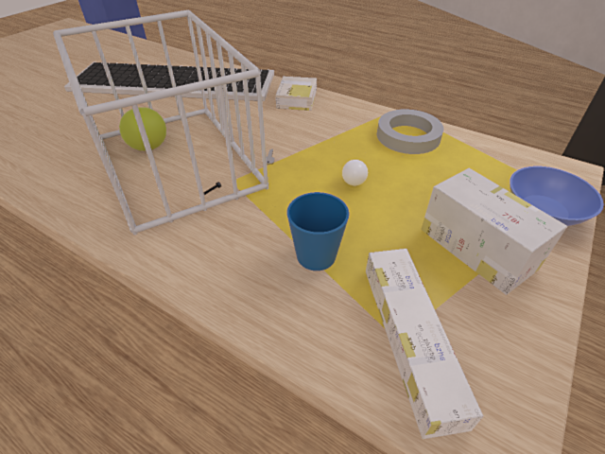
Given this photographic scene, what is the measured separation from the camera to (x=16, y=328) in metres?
1.370

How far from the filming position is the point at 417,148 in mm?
677

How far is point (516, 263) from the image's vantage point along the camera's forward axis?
0.441 meters

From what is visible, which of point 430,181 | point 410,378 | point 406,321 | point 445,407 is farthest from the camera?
point 430,181

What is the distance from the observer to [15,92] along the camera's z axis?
2.798 ft

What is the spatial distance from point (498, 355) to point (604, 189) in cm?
199.0

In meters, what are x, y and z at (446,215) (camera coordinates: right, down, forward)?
(0.182, -0.015, 0.499)

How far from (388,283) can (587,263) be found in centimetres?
28.1

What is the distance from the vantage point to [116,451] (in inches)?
43.11

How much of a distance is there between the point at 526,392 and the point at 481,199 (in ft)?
0.713

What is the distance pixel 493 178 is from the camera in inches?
25.07

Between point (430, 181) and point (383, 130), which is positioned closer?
point (430, 181)

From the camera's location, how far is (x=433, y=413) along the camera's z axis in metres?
0.339

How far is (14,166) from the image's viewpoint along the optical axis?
2.158 ft

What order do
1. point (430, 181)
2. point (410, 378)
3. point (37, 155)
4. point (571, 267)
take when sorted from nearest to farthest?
point (410, 378) < point (571, 267) < point (430, 181) < point (37, 155)

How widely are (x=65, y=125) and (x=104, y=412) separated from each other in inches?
33.97

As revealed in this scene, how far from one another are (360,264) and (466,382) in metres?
0.190

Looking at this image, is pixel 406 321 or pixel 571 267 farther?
pixel 571 267

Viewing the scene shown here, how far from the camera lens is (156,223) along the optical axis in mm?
549

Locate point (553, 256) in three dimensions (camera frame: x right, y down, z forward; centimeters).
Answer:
(32.9, 3.9, 51.7)

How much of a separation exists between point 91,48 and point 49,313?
0.935 m

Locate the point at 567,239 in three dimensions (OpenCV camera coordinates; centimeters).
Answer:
(36.2, 1.7, 53.9)

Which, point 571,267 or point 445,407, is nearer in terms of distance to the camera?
point 445,407
